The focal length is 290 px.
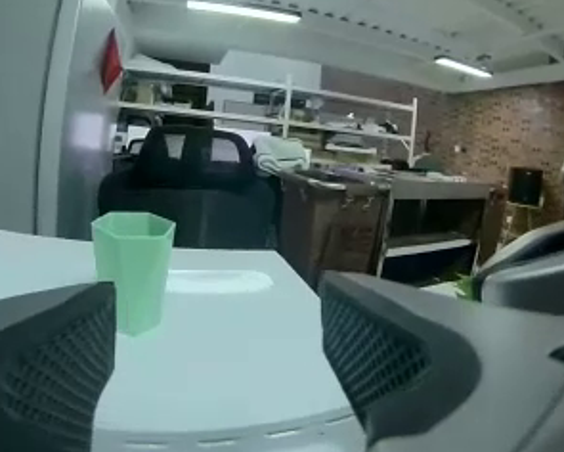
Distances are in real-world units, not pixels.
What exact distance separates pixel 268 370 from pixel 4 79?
689 mm

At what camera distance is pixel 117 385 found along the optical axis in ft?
0.586

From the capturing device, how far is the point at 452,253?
66.68 inches

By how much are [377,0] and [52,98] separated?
11.437 ft

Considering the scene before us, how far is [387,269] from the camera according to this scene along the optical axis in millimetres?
1800

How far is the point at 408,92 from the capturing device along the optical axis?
520.2 centimetres

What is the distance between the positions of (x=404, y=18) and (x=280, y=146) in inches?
116.05

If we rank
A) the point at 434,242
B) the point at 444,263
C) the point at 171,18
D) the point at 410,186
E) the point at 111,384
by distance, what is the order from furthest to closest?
the point at 171,18, the point at 444,263, the point at 434,242, the point at 410,186, the point at 111,384

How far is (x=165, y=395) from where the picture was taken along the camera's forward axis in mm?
186

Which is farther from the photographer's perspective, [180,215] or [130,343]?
[180,215]

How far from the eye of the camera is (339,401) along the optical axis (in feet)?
0.699

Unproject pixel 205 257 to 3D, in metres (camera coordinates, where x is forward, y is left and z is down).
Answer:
(0.427, 0.111, 0.049)

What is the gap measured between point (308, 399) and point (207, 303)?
0.146 m

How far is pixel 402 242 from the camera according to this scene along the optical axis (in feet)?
4.601

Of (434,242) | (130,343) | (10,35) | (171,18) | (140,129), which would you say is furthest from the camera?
(171,18)

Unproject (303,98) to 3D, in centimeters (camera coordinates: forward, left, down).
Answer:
(367.7, -33.2, -168.9)

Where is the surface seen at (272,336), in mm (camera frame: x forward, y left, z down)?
(279, 7, 104)

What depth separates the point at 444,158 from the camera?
5353 millimetres

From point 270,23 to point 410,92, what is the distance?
3297 millimetres

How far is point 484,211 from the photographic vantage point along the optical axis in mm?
1485

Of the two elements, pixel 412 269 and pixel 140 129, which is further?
pixel 140 129

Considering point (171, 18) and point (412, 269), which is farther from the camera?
point (171, 18)

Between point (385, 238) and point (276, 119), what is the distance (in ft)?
7.692
